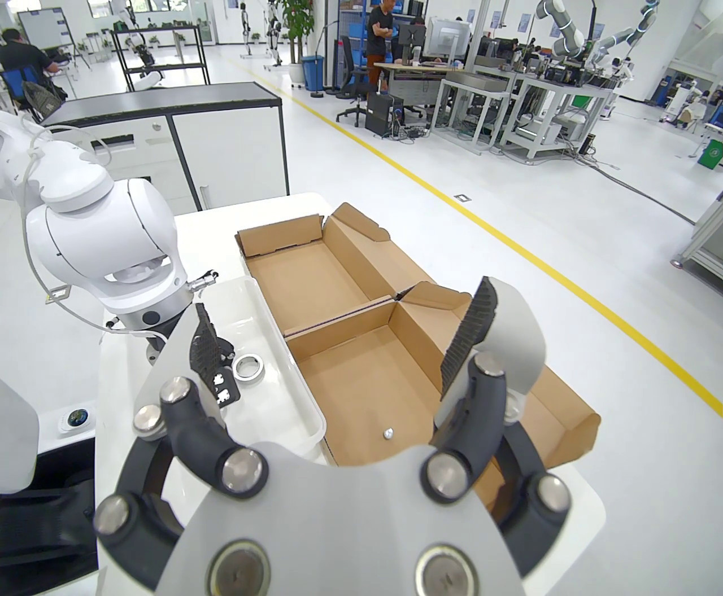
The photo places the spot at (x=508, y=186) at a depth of two hundred sixty-three centimetres.
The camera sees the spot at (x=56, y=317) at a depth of one hundred thirty-four centimetres.
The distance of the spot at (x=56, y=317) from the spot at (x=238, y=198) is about one hundred eighteen centimetres.
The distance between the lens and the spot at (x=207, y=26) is four hundred ninety-two centimetres.
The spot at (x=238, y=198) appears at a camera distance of one hundred twelve centimetres.
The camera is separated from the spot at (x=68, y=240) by twenty-one centimetres.
